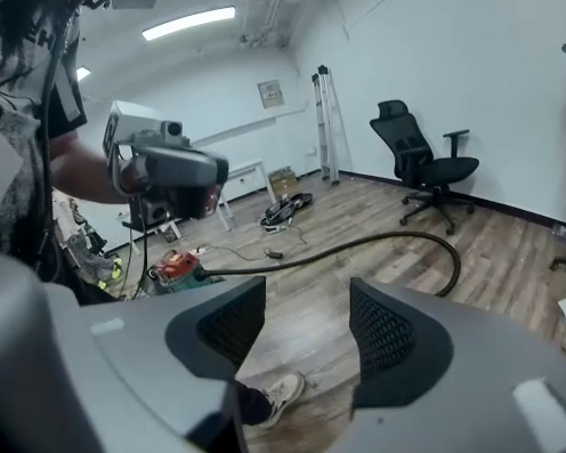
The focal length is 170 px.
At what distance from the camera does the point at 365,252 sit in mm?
1188

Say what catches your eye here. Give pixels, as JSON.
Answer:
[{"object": "shoe", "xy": [273, 396]}]

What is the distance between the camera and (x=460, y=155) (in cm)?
94.3

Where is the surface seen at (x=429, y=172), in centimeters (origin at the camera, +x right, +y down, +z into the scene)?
(104.4, -34.9, 93.2)

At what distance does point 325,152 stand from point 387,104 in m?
1.555

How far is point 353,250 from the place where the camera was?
49.69 inches

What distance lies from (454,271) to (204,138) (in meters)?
3.846

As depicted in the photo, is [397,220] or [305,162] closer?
[397,220]

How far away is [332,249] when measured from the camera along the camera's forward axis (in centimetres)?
132.3

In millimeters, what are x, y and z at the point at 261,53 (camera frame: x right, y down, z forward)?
(-543, -3404, 2421)

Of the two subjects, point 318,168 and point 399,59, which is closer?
point 399,59

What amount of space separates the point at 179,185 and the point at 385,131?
167.2 centimetres

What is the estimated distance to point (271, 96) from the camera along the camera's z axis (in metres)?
2.842

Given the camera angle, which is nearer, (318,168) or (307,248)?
(307,248)

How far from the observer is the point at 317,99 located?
230.0 centimetres

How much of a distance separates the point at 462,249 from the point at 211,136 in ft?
12.546

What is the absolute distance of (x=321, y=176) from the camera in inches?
130.55

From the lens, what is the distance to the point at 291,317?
0.969m
